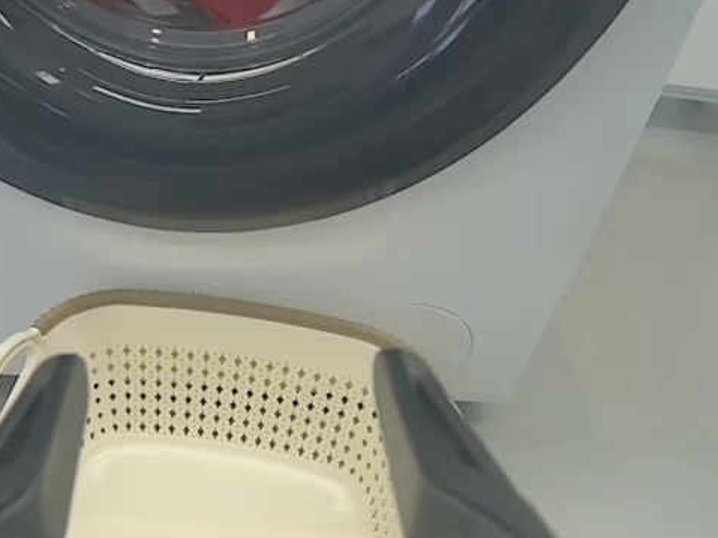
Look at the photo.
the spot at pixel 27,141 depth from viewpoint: 39 centimeters
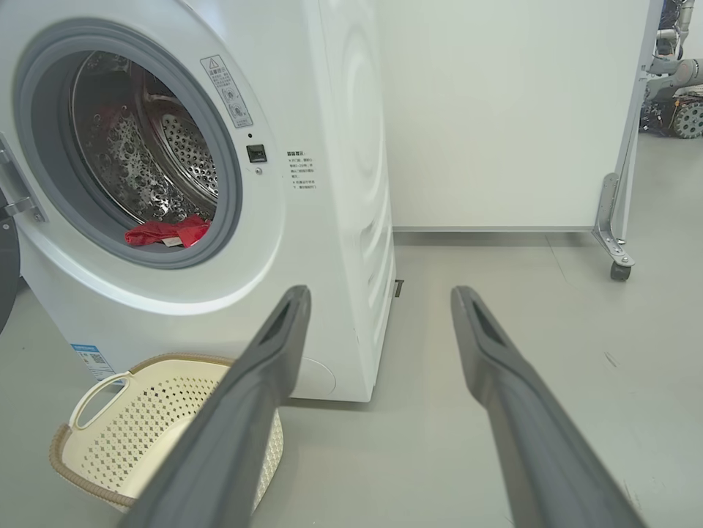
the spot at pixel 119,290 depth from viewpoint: 61 centimeters
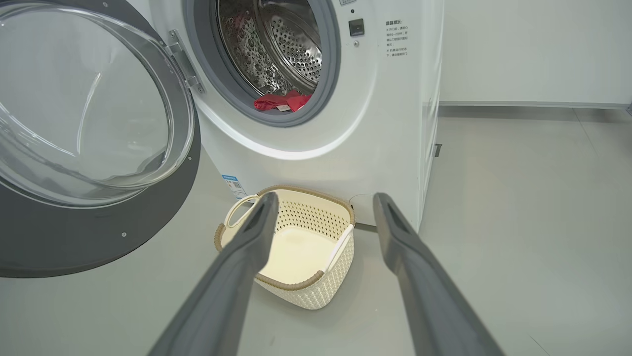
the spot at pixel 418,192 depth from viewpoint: 50 centimeters
